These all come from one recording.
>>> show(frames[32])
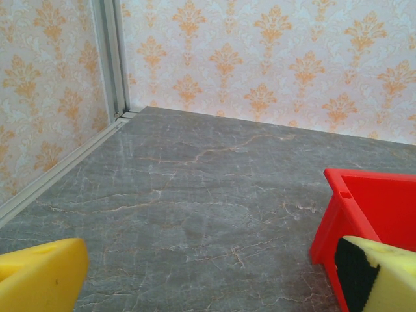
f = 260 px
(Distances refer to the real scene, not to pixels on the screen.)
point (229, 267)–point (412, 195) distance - 16cm
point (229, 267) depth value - 22cm
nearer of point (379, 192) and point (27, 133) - point (379, 192)
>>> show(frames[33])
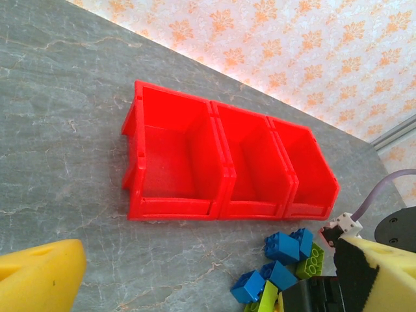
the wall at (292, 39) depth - 60cm
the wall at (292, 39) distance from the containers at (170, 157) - 43cm
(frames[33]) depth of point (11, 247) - 25cm
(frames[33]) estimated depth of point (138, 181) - 28cm
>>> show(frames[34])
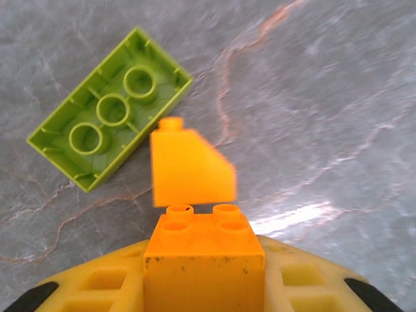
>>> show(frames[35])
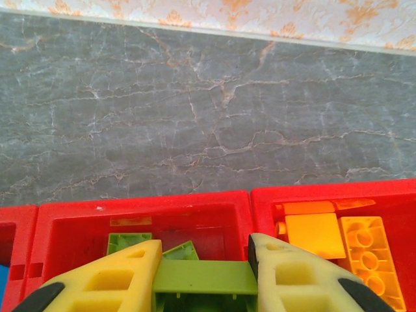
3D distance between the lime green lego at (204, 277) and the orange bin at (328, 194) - 10cm
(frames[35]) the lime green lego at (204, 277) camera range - 8cm
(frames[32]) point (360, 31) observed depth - 39cm
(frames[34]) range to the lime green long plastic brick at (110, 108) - 11cm
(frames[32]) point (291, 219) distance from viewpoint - 27cm
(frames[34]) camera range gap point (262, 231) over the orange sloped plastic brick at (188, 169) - 3cm
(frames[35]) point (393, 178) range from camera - 24cm
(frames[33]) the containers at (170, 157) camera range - 40cm
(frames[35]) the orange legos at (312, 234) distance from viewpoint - 18cm
